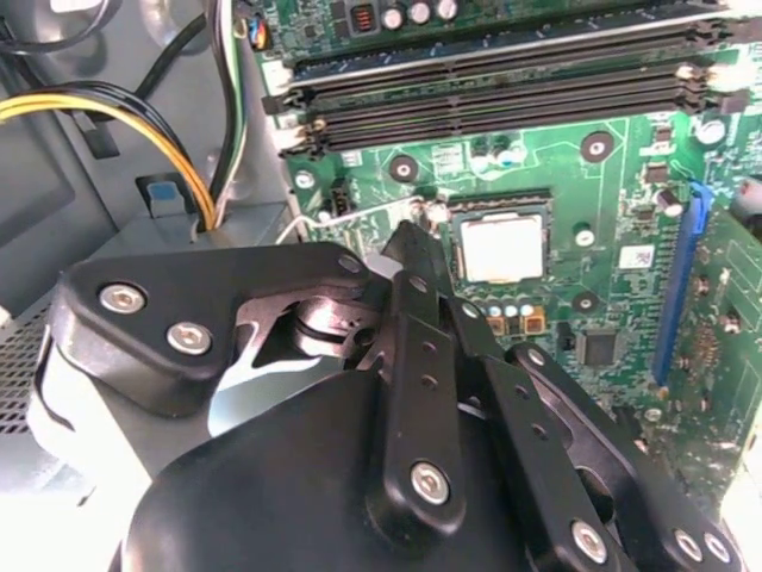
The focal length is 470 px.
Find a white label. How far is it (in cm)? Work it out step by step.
Pixel: (634, 256)
Edge pixels: (620, 256), (654, 256)
Apparent span = 654 - 620 = 34 px
Real span: about 1.4 cm
Depth = focal length * real span / apparent span = 470 * 1.4 / 34 = 19.4 cm
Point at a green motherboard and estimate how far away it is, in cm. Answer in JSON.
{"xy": [560, 203], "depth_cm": 19.5}
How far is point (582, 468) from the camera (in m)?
0.103
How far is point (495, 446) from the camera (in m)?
0.087
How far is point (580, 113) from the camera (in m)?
0.169
